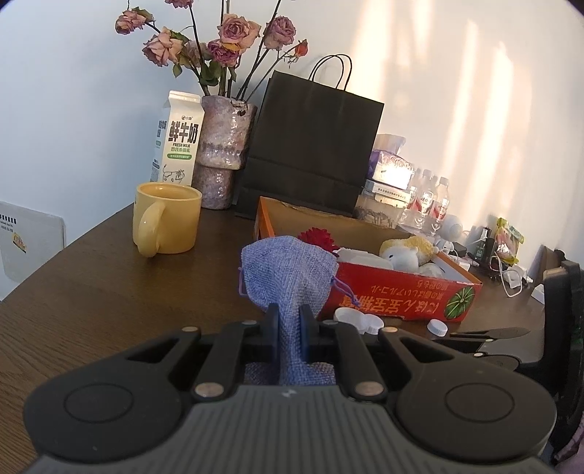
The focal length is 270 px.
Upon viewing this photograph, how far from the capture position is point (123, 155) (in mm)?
602

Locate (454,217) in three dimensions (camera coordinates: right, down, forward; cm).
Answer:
(49.8, -7.7, 71.2)

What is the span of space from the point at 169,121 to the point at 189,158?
87mm

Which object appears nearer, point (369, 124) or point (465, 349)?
point (465, 349)

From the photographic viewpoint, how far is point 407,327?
0.318 m

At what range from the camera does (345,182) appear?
1.892ft

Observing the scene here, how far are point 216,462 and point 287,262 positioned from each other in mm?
141

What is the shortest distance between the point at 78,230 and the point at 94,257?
0.562 meters

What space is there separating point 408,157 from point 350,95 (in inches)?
10.82

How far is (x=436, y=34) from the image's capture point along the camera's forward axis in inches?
21.57

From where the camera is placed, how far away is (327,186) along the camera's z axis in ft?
1.900

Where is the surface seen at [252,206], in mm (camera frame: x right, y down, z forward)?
(-80, -79, 580)

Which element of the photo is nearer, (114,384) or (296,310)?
(114,384)

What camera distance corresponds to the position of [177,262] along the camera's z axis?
1.079 ft

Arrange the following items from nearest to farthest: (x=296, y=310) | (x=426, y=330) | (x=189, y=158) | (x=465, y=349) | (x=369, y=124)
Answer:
(x=296, y=310), (x=465, y=349), (x=426, y=330), (x=189, y=158), (x=369, y=124)

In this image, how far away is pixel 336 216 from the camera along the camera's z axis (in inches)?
19.67

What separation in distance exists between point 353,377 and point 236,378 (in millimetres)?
31

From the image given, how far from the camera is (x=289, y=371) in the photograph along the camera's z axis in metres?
0.117

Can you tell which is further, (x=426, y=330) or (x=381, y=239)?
(x=381, y=239)

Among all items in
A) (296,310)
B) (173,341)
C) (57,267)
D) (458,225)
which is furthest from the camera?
(458,225)

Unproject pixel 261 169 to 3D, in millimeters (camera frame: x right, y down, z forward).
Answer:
(-59, -156, 557)

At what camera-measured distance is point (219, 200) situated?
0.577 m

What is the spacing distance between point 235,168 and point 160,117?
0.194m
